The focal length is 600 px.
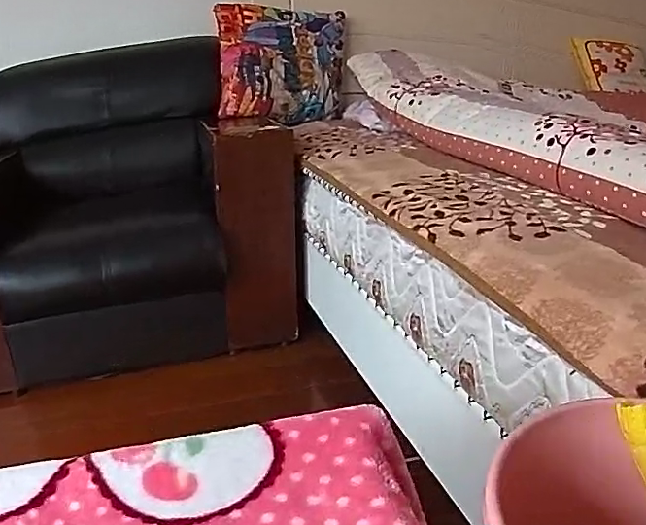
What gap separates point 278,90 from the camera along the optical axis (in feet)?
5.591

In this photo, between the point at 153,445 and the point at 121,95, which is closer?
the point at 153,445

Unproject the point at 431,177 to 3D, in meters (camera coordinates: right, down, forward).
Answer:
(0.191, -0.157, 1.064)

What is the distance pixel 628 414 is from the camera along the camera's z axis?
0.546 feet

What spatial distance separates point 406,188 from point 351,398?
1.652ft

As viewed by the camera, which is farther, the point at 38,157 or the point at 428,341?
the point at 38,157

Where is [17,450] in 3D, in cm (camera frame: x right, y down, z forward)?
(-68.1, 37.3, 114.8)

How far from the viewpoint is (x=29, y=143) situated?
1.625 metres

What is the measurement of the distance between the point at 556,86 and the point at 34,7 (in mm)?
1853

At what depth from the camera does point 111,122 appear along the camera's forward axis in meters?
1.670

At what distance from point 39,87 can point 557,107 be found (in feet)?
4.938

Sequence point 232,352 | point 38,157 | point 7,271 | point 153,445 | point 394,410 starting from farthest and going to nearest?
point 38,157 > point 232,352 > point 7,271 > point 394,410 > point 153,445

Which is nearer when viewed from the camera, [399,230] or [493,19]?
[399,230]

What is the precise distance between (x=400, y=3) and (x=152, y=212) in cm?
110.0

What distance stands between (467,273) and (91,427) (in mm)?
908

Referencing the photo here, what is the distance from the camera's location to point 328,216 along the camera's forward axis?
126.8cm

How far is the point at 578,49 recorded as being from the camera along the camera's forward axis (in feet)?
6.791

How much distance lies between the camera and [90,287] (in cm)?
127.4

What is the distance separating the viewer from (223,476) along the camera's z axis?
336 millimetres

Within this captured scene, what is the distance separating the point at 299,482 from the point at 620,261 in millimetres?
503

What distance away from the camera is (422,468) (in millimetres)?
1023

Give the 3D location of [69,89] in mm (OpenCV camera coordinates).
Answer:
(-755, -546, 1638)

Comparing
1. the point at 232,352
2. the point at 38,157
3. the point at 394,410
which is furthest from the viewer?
the point at 38,157
